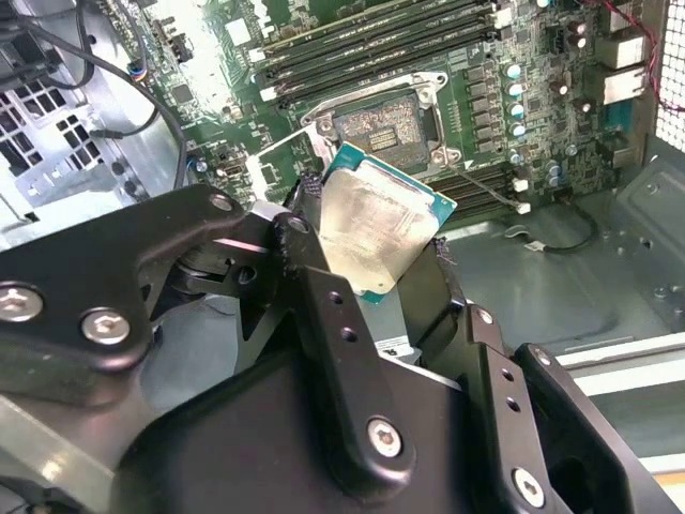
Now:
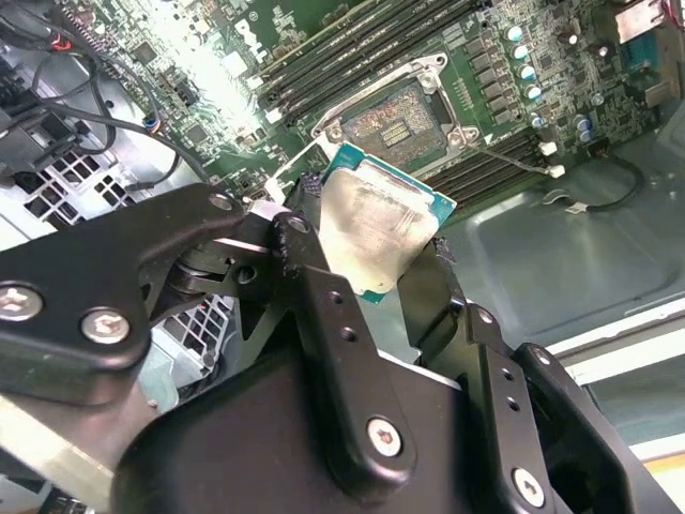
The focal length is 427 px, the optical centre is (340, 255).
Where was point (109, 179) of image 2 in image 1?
[74, 119]
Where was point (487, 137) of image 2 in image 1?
[467, 162]
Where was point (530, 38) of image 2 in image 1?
[526, 79]
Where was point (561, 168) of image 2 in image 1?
[527, 206]
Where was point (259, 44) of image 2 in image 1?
[268, 18]
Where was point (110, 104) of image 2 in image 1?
[93, 39]
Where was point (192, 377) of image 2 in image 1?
hidden
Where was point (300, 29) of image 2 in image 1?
[313, 14]
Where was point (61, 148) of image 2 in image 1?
[30, 73]
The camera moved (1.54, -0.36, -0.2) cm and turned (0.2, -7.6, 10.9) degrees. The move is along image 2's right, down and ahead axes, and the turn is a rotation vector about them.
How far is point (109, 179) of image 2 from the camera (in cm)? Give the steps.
Match in image 1: (74, 119)
Lens distortion: small
Corrected for the turn = (74, 119) rotated by (-0.2, 7.6, -10.9) degrees = (128, 174)
Shift in x = 128 - 109 = 19 px
Pixels from centre = 128 - 340 = -212 px
Depth = (focal length × move right - pixels from centre × move ahead) / shift = (427 × 1.54 - (-212) × (-0.2)) / 19 = (657.58 - 42.4) / 19 = 615.18 / 19 = 32.4 cm
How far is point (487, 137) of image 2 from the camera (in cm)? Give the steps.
Match in image 1: (467, 162)
Lens distortion: small
Corrected for the turn = (467, 162) rotated by (-0.2, 7.6, -10.9) degrees = (510, 130)
Shift in x = 510 - 487 = 23 px
Pixels from centre = 510 - 340 = 170 px
Depth = (focal length × move right - pixels from centre × move ahead) / shift = (427 × 1.54 - 170 × (-0.2)) / 23 = (657.58 - (-34)) / 23 = 691.58 / 23 = 30.1 cm
